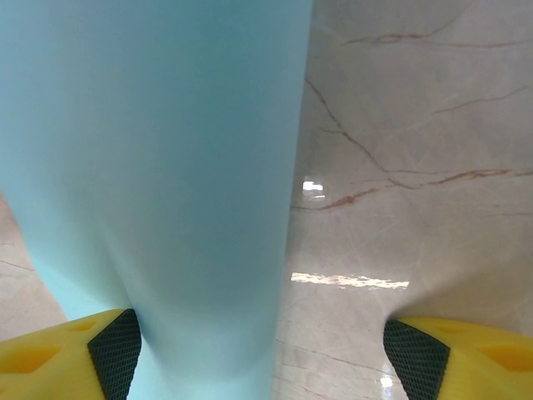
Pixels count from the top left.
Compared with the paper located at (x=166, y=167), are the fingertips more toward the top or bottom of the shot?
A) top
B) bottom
B
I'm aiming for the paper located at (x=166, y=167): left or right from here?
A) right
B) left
B
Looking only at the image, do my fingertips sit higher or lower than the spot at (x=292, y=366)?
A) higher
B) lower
A
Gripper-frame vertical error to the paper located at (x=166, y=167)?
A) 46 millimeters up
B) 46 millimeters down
A
